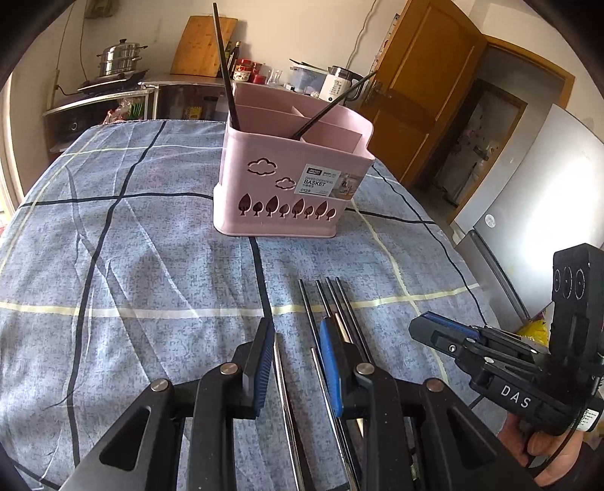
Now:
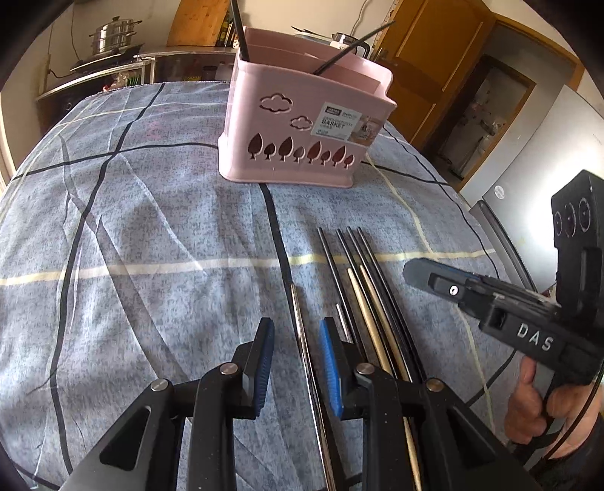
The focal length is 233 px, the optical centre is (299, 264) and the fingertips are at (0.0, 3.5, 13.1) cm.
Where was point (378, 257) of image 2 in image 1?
[353, 304]
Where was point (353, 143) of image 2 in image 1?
[334, 198]
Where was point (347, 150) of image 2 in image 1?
[329, 205]
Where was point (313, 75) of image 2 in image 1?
[294, 140]
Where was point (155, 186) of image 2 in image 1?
[157, 237]
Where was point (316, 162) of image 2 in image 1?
[300, 216]
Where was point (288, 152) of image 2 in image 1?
[275, 209]
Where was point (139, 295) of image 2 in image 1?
[146, 336]
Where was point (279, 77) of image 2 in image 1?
[264, 144]
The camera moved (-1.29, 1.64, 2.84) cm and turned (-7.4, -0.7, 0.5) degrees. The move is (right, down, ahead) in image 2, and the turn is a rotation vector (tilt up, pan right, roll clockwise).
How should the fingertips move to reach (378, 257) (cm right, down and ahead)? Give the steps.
Same point in image 1: (353, 304)
Lens distortion: small
Corrected for the turn = (353, 304) rotated by (7.4, 0.7, -0.5) degrees = (355, 273)
Shift in x = 355 - 378 = -23 px
Pixels from centre = 355 - 299 = 56 px
Depth = (focal length * move right - pixels from centre * move ahead) / shift = (233 * (-1.29) - 56 * 2.84) / (-23) = (-300.57 - 159.04) / (-23) = -459.61 / (-23) = 20.0 cm
Right of the camera ~ 7.1 cm
Down from the camera ~ -0.6 cm
Offset = (right, down, depth) - fingertips = (7.1, -0.6, 20.0) - (0.0, 3.5, 13.1) = (7.1, -4.1, 6.9) cm
Between the fingers? no
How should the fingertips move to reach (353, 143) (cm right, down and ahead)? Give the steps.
Same point in image 1: (334, 198)
Lens distortion: too large to triangulate
Depth ~ 19.9 cm
Right of the camera ~ 5.3 cm
Down from the camera ~ -11.7 cm
Offset = (right, down, depth) - fingertips = (5.3, -11.7, 19.9) - (0.0, 3.5, 13.1) = (5.3, -15.2, 6.8) cm
Between the fingers? no
